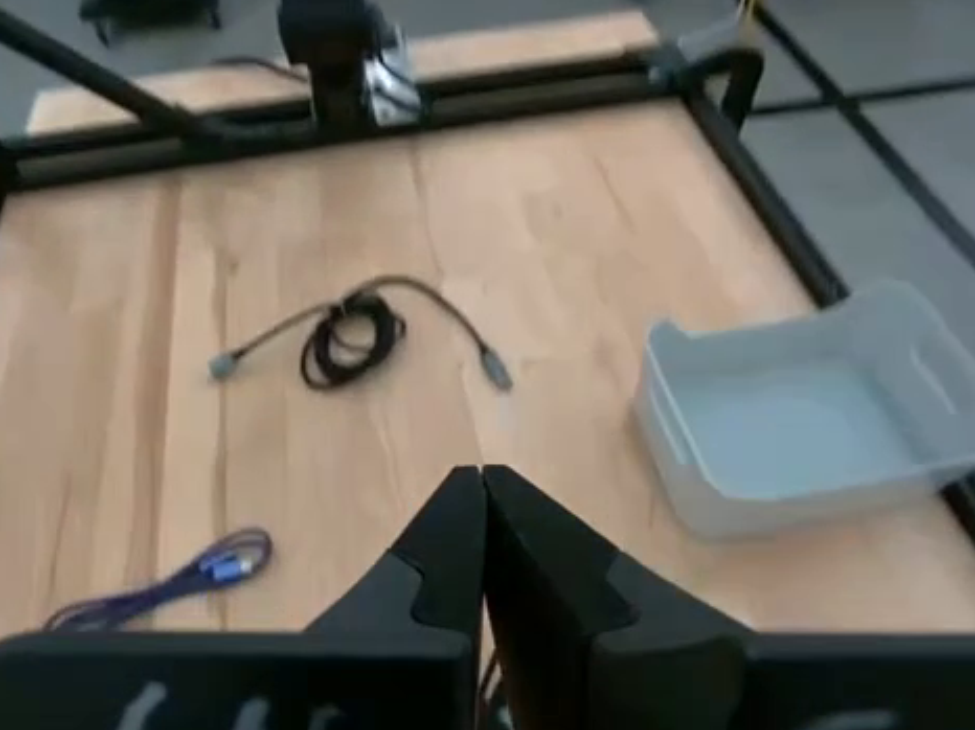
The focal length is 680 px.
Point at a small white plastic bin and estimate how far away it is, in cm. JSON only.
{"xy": [814, 415], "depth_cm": 48.0}
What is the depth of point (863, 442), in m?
0.465
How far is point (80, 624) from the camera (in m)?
0.430
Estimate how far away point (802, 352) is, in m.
0.488
